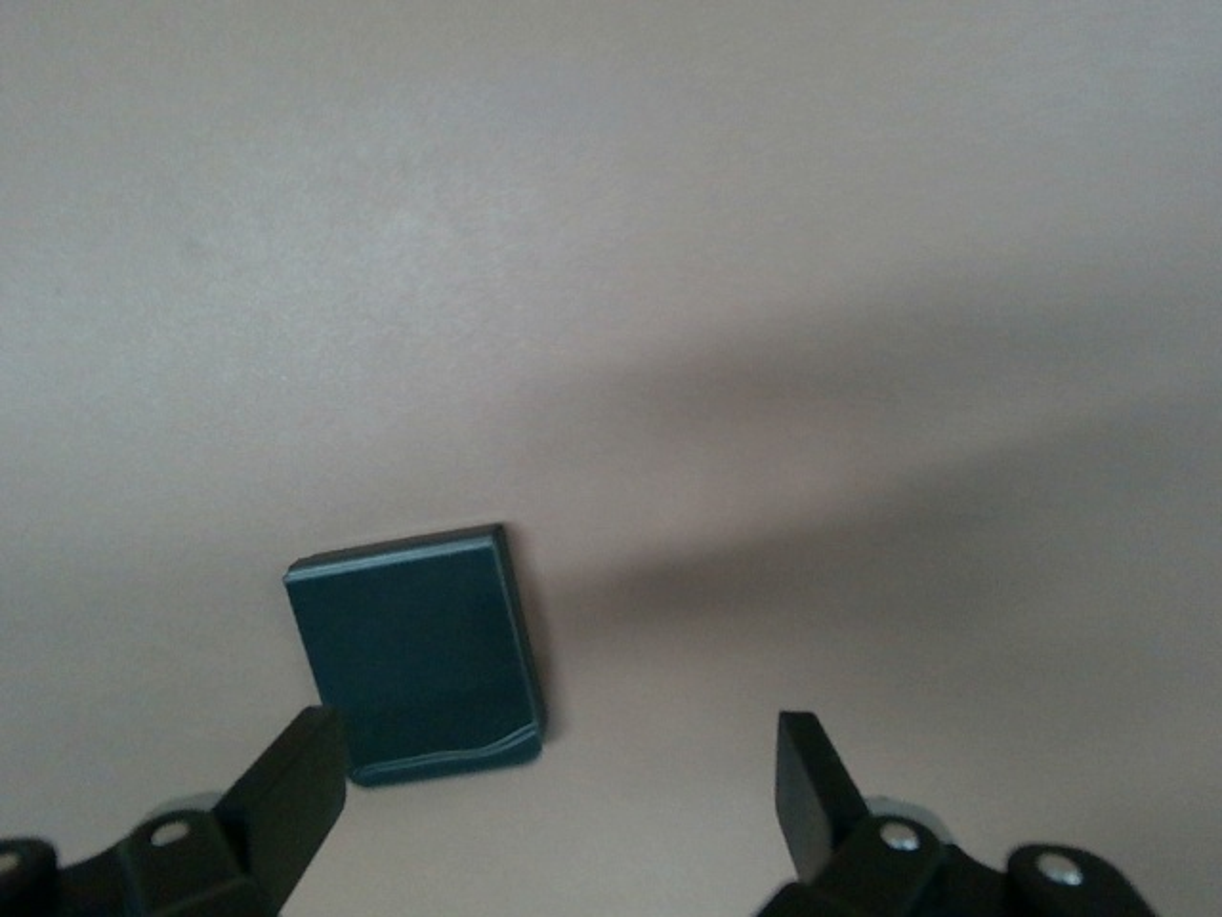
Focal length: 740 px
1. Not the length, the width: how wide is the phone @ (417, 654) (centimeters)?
Around 7 centimeters across.
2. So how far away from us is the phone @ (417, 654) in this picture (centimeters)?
The depth is 24 centimeters.
